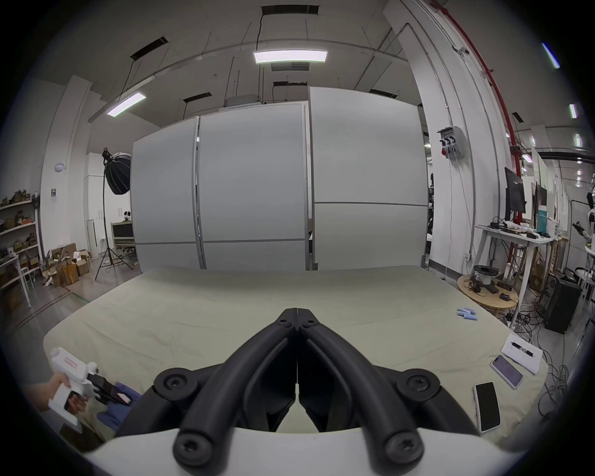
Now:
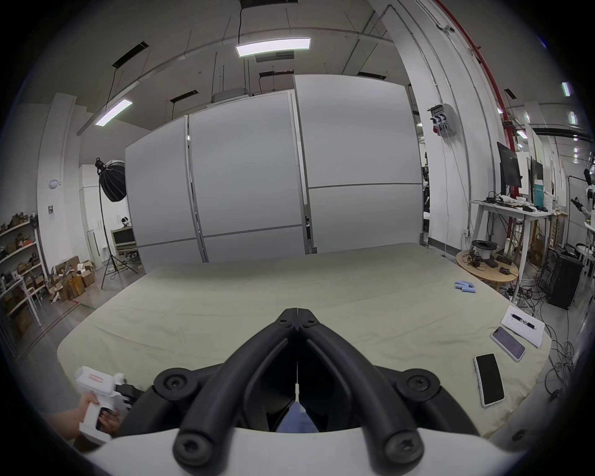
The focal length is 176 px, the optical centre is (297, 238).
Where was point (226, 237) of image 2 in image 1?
[226, 245]
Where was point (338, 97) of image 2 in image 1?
[351, 113]
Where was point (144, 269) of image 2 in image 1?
[140, 267]
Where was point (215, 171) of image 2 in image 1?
[222, 176]
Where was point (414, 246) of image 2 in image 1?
[416, 268]
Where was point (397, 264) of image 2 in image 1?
[400, 287]
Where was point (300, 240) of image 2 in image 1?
[302, 255]
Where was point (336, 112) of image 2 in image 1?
[348, 127]
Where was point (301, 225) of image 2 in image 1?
[304, 239]
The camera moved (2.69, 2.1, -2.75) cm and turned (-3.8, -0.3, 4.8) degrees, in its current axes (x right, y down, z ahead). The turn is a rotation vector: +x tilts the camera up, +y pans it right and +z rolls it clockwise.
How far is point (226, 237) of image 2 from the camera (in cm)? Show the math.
In image 1: (226, 245)
Lens distortion: small
With the camera's turn undone = (226, 245) rotated by (3.8, 0.3, -4.8) degrees = (228, 239)
Disparity in x = 228 - 226 = 2 px, too small to triangulate
Depth by eye ≈ 153.3 cm
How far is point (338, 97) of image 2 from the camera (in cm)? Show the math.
In image 1: (351, 113)
Lens distortion: too large to triangulate
Depth by eye ≈ 122.3 cm
